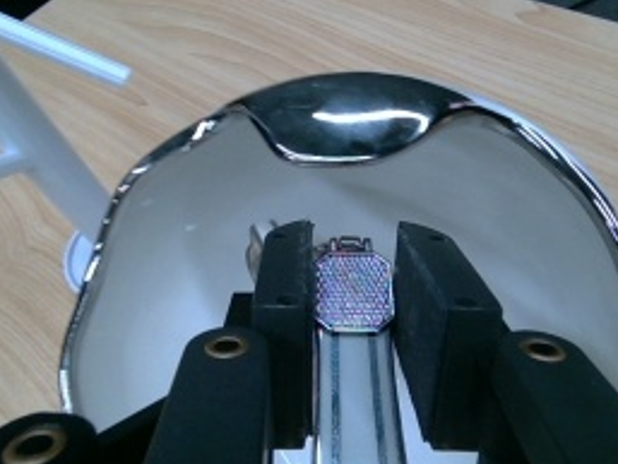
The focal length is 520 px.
pixel (224,340) depth: 7 centimetres
camera depth of pixel (335,147): 11 centimetres
farther object (pixel (248,39) | pixel (94,308)): pixel (248,39)
pixel (431,292) z distance from camera: 8 centimetres
